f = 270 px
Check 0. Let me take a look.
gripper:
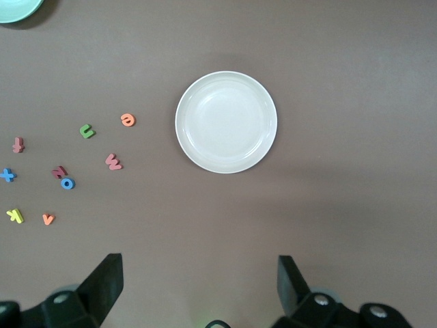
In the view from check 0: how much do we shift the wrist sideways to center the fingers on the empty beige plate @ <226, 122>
It's 1.1 inches to the right.
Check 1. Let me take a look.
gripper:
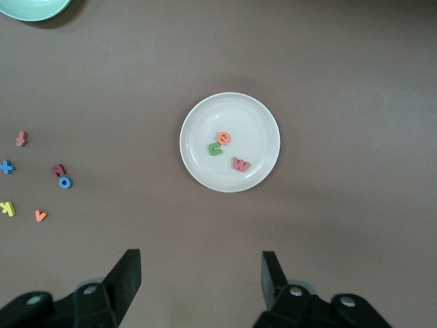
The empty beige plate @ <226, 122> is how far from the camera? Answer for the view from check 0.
It's roughly 21.0 inches from the lens.
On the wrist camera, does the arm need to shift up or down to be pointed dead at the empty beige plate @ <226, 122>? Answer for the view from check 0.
Nudge it up.
